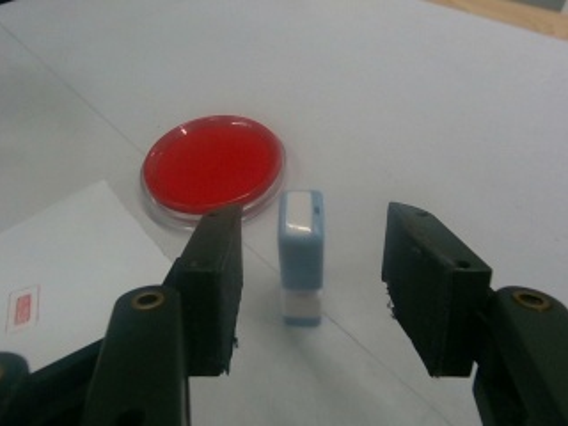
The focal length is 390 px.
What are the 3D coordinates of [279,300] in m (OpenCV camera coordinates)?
(-0.002, 0.039, 0.171)

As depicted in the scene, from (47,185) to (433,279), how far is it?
0.23 m

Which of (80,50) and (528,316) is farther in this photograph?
(80,50)

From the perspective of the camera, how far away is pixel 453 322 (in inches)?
2.91

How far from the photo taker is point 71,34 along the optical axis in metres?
0.36

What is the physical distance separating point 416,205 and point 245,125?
0.11 meters

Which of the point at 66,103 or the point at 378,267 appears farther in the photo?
the point at 66,103

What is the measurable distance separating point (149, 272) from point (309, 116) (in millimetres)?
143

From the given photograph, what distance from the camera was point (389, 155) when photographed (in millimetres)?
228

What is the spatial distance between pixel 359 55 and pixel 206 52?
125 mm

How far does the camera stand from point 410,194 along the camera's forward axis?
0.21m

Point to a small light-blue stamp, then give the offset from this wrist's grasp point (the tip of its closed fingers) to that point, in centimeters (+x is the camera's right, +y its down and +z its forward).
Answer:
(300, 256), offset (-0.2, 0.8, 1.3)

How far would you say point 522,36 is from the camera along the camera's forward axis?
31.0cm

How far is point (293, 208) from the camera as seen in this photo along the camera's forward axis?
0.12 meters

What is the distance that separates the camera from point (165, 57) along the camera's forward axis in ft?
1.05

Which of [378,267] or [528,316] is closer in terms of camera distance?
[528,316]

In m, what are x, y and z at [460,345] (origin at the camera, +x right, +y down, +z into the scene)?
(0.034, 0.026, 0.075)

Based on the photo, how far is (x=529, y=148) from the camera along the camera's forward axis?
22.5 cm
